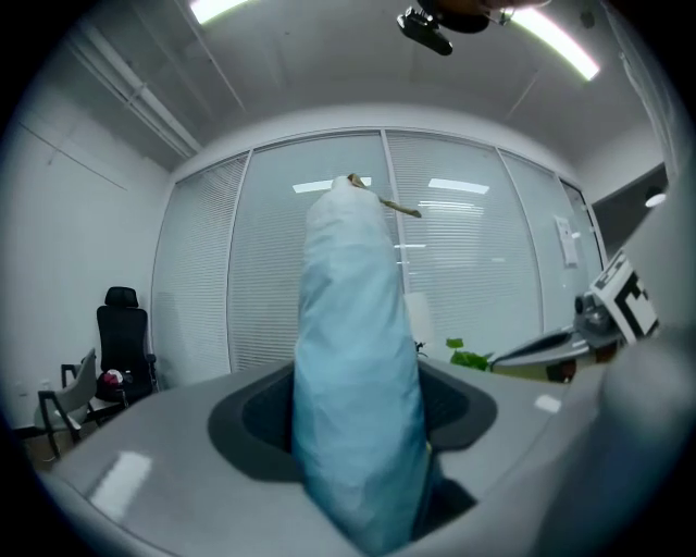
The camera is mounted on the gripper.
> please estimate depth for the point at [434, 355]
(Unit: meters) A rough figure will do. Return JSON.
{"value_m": 0.79}
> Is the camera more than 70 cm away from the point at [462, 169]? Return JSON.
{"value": true}
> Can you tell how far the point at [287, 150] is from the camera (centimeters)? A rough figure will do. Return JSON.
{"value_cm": 106}
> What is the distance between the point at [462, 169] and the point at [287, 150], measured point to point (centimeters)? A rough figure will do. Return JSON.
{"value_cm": 136}
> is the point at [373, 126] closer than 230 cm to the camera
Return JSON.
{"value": true}
